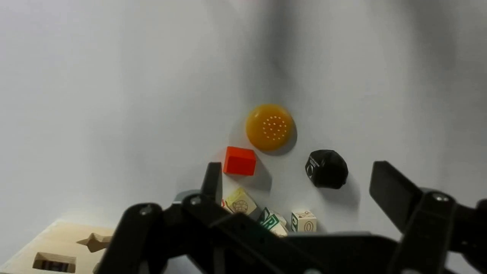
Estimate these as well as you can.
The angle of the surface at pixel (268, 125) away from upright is 87°.
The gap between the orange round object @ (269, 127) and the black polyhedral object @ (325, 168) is 0.042 m.
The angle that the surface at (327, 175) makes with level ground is 18°.
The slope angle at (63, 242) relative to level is 89°.
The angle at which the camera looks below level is 79°.
